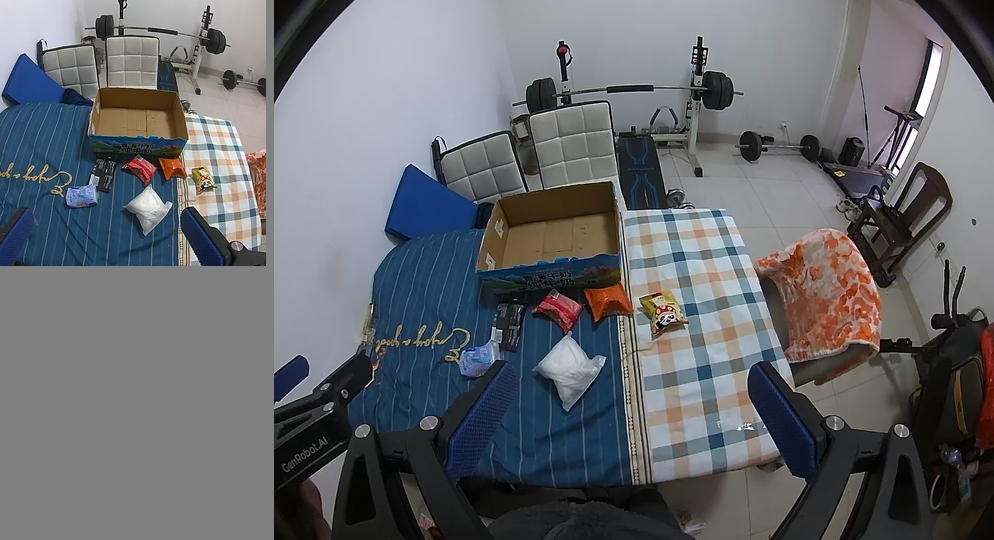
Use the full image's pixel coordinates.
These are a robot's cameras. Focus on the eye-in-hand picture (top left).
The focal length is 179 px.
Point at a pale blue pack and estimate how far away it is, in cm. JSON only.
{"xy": [82, 197], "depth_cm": 52.6}
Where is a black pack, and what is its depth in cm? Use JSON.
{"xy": [103, 174], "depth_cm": 59.7}
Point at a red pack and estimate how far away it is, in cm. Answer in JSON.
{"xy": [140, 168], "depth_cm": 58.1}
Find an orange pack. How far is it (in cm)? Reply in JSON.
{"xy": [172, 167], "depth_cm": 55.5}
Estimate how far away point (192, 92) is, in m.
2.015
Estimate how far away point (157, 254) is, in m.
0.440
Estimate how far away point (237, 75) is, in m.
2.013
